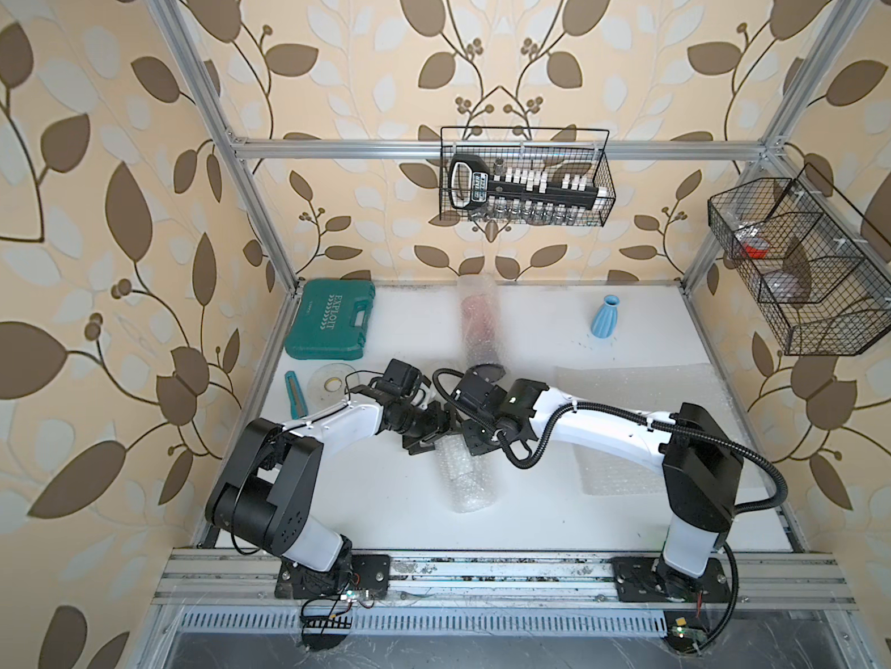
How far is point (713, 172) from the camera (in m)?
0.988
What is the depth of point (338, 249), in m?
1.168
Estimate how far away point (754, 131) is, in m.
0.912
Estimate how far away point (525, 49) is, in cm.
79.9
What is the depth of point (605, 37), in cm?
77.6
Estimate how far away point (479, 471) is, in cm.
80.2
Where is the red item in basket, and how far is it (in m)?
(749, 251), 0.829 m
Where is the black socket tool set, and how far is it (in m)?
(514, 193), 0.862 m
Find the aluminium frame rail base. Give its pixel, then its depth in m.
(439, 610), 0.726 m
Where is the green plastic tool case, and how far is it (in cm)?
(330, 319), 108.3 cm
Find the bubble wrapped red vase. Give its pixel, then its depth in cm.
(480, 300), 105.9 cm
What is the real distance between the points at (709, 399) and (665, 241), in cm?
43.7
